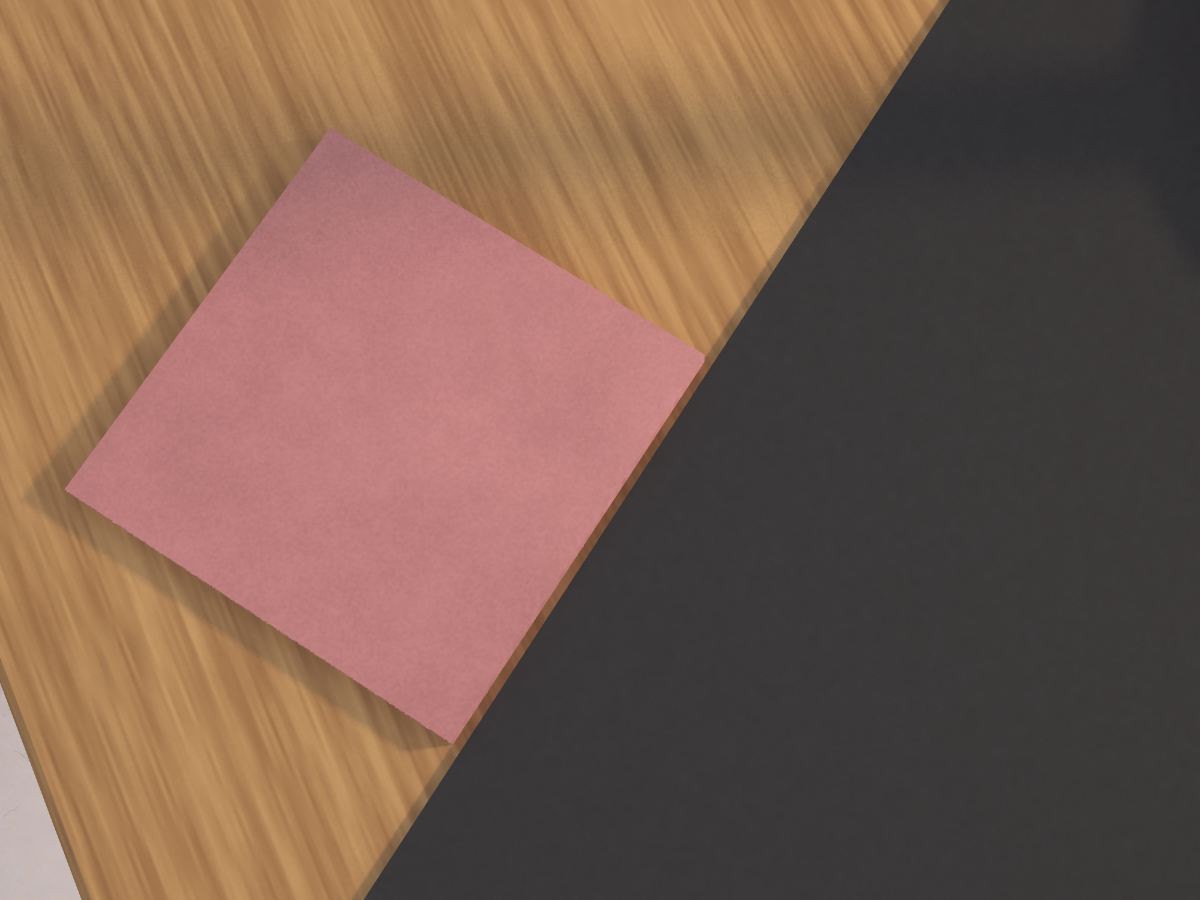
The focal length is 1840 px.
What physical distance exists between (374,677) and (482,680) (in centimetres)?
1.8

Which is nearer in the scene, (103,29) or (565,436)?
(565,436)

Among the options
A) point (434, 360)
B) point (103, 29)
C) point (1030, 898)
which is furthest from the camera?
point (103, 29)

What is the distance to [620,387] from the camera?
0.321m

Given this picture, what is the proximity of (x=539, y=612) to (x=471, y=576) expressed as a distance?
0.013 metres

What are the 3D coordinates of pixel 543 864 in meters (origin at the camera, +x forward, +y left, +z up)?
(0.303, 0.009, -0.068)

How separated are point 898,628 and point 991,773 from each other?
28mm

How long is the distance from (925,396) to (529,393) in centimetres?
6.9

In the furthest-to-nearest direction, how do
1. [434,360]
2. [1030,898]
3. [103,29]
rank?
1. [103,29]
2. [434,360]
3. [1030,898]

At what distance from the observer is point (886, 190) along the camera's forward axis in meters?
0.333

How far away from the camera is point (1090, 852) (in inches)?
11.95

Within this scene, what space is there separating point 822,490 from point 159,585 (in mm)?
115

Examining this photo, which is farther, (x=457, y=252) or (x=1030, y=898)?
(x=457, y=252)

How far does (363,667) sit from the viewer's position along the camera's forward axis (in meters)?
0.309

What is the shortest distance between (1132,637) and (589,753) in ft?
0.309

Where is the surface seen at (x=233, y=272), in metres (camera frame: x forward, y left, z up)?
(0.327, 0.065, 0.031)

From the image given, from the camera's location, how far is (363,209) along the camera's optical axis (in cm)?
33.0

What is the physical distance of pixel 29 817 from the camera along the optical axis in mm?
1201

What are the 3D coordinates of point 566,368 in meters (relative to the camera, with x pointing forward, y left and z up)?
(0.322, 0.006, 0.014)

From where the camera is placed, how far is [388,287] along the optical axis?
0.326 m

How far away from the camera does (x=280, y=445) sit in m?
0.319

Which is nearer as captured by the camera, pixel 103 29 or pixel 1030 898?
pixel 1030 898

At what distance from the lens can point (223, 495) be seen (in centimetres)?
31.6
